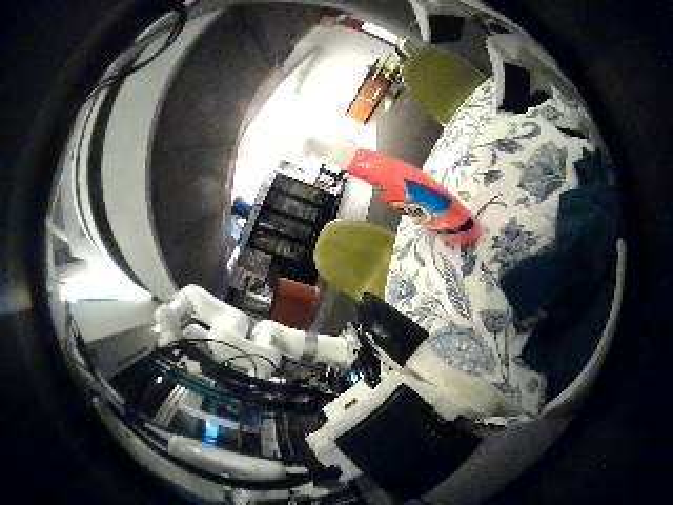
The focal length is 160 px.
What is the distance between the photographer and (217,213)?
2546mm

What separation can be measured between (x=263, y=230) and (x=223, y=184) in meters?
1.403

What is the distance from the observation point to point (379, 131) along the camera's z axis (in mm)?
3054

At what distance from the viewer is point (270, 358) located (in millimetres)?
331

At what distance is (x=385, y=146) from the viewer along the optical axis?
2526mm

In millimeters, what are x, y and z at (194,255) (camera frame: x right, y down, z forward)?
(-2445, 106, 2184)

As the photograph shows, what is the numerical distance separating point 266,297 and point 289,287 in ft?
8.072

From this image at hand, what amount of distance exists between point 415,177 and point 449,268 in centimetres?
17.2

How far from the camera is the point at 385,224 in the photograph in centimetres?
190.8

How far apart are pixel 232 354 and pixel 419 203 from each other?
48.5cm

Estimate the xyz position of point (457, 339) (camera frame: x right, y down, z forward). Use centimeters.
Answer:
(17.7, 13.1, 17.5)

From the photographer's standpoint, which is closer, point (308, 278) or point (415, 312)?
point (415, 312)

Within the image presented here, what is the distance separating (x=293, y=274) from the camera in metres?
3.791

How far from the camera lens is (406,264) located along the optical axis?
13.12 inches

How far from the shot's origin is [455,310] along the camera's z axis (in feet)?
0.652

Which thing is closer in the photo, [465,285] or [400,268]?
[465,285]

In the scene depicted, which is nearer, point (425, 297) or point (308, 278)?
point (425, 297)

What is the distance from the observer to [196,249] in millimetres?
2209

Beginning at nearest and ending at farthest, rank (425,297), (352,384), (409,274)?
(425,297) < (409,274) < (352,384)

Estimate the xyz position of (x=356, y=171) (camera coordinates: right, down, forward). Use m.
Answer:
(0.023, -0.089, 0.170)

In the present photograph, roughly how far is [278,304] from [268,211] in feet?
6.866

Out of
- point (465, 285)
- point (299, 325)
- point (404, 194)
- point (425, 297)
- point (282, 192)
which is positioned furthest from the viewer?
point (282, 192)

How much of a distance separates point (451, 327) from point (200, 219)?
306.4cm
